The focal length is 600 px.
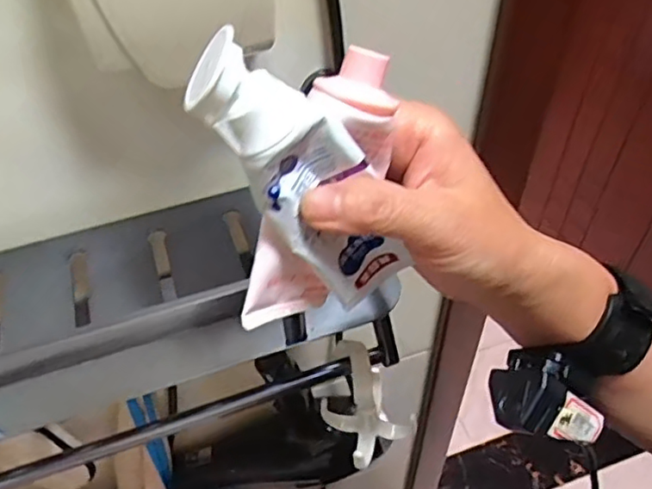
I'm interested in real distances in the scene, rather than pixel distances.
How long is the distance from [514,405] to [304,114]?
0.627ft

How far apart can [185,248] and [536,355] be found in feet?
0.781

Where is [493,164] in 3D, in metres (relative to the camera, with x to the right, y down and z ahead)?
(0.178, -0.086, 0.638)

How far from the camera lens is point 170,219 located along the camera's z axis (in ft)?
1.342

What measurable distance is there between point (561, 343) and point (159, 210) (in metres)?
0.261

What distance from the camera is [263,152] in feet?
0.666

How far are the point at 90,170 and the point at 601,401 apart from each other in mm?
336

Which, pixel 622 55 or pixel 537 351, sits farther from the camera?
pixel 622 55

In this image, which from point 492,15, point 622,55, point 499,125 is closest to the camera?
point 492,15

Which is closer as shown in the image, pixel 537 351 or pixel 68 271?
pixel 537 351

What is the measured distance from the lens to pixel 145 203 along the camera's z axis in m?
0.399

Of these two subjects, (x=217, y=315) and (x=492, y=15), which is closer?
(x=217, y=315)

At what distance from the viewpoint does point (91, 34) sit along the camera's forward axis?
0.920ft

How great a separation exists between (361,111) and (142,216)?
0.229 m

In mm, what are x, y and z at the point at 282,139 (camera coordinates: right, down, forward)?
(-15, -35, 201)

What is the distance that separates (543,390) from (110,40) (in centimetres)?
27.2

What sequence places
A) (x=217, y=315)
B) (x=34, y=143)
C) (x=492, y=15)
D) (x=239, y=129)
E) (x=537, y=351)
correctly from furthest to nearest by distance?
(x=492, y=15) → (x=34, y=143) → (x=537, y=351) → (x=217, y=315) → (x=239, y=129)

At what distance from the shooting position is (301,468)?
654 millimetres

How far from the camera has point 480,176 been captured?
26.5 centimetres

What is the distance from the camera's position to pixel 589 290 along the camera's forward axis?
0.295 m

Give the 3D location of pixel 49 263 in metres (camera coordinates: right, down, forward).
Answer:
(-0.175, 0.012, 0.381)

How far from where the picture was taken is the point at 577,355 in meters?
0.312

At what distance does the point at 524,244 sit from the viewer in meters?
0.272
